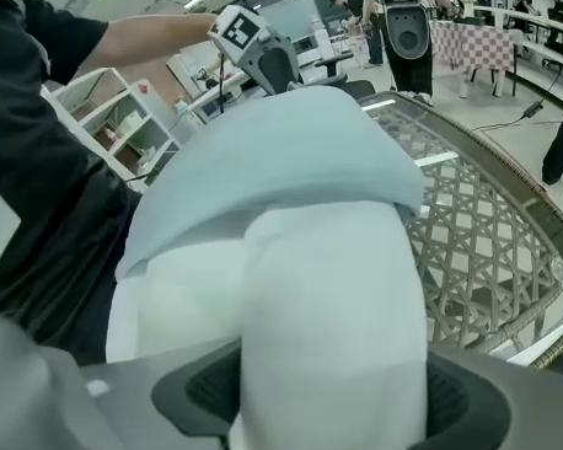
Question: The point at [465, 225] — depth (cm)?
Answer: 16.2 centimetres

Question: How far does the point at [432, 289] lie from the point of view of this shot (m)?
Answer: 0.149 metres

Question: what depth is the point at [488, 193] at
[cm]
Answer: 16.2 centimetres

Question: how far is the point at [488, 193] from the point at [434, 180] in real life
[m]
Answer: 0.085 metres

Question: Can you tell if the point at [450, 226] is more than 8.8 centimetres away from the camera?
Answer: yes

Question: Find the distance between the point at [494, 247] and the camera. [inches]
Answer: 5.0 inches

